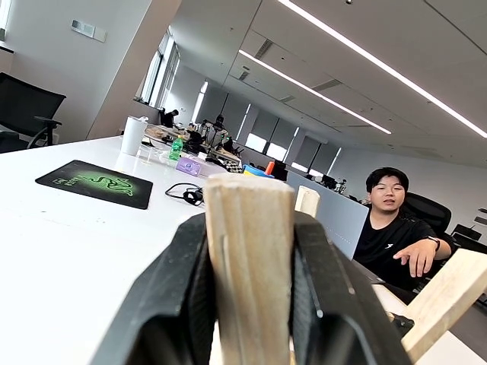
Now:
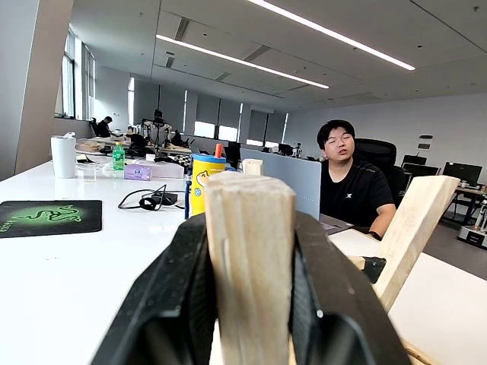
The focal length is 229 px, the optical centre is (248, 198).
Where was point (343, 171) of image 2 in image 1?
[385, 220]
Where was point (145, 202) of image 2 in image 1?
[189, 195]
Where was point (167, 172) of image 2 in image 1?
[212, 173]
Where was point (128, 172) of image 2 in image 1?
[181, 164]
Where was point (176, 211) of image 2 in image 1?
hidden
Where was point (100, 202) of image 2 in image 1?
[151, 184]
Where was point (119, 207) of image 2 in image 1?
[166, 193]
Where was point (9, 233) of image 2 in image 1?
[72, 188]
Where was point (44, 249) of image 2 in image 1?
[97, 211]
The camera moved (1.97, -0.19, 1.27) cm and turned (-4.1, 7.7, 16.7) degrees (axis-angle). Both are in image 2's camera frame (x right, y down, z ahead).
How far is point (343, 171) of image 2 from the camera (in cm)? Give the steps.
Match in image 1: (385, 220)
Lens distortion: small
Without the rotation = (385, 220) rotated by (4.1, -7.7, -16.7) degrees = (345, 169)
Parallax in x = 345 - 343 = 2 px, too small to triangulate
Estimated depth ≈ 124.3 cm
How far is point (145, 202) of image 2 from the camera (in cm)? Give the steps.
Match in image 1: (189, 195)
Lens distortion: small
Without the rotation = (189, 195) rotated by (4.1, -7.7, -16.7) degrees = (154, 201)
Parallax in x = 154 - 145 = 9 px, too small to triangulate
Estimated depth ≈ 75.2 cm
